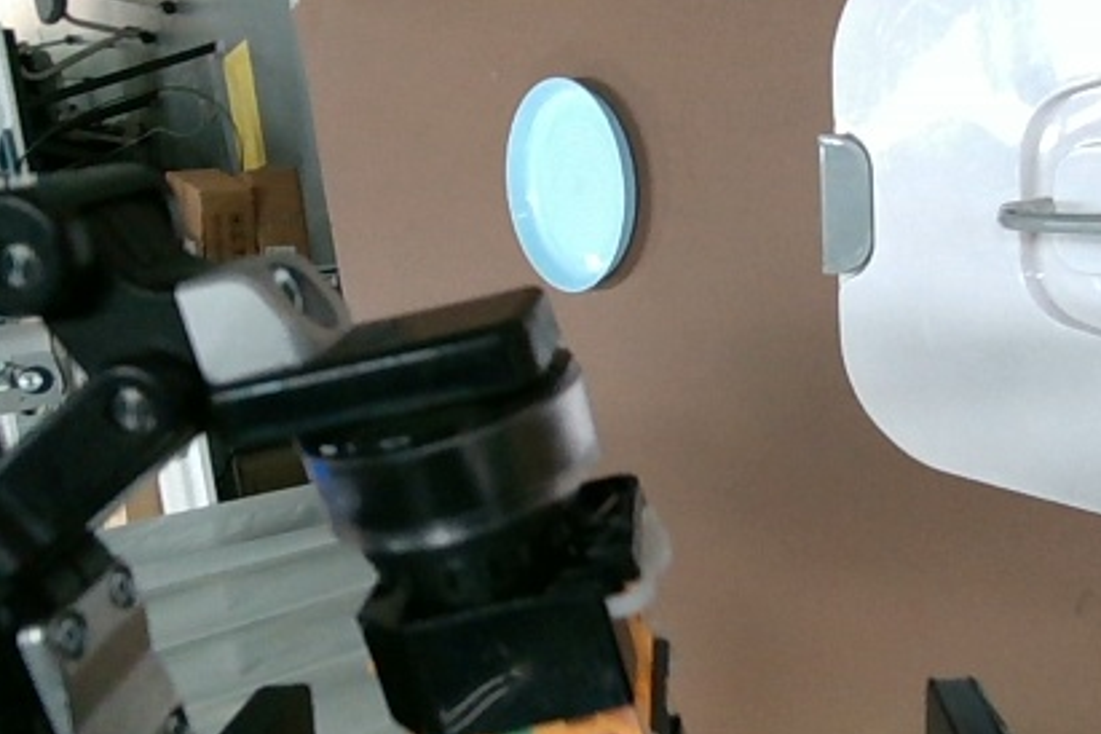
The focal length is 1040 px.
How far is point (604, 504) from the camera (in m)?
0.125
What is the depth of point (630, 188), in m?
0.837
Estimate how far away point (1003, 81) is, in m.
0.406
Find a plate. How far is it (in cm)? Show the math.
Location: (566, 156)
Edges: (571, 81), (571, 290)
Size in pixels = 290 − 81 = 209 px
Actual size ≈ 18.1 cm
Depth = focal length × actual size ÷ size in pixels = 1040 × 18.1 ÷ 209 = 90.1 cm
